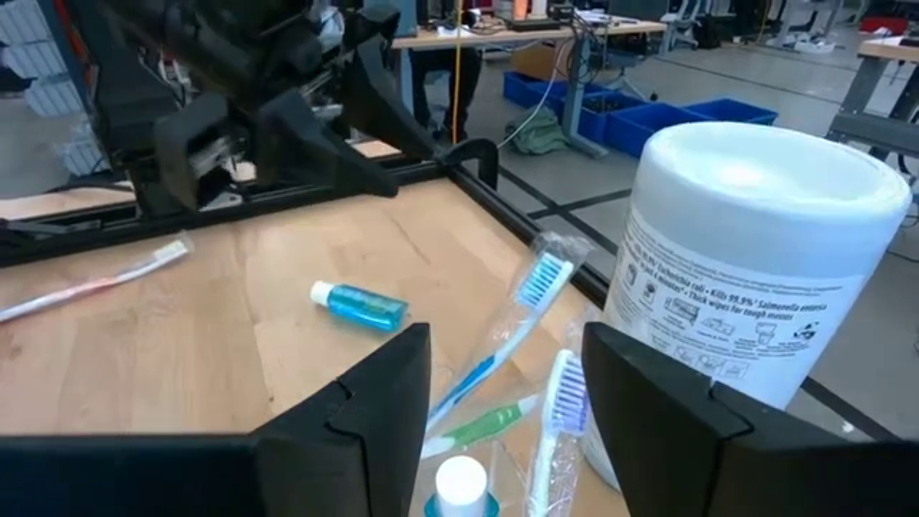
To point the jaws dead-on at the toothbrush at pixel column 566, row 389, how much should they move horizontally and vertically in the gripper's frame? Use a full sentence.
The in-plane displacement from the gripper axis to the toothbrush at pixel column 566, row 389 amounts to 2.9 cm right and 5.3 cm down.
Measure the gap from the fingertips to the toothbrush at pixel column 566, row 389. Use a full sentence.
The distance separating the toothbrush at pixel column 566, row 389 from the fingertips is 8.1 cm.
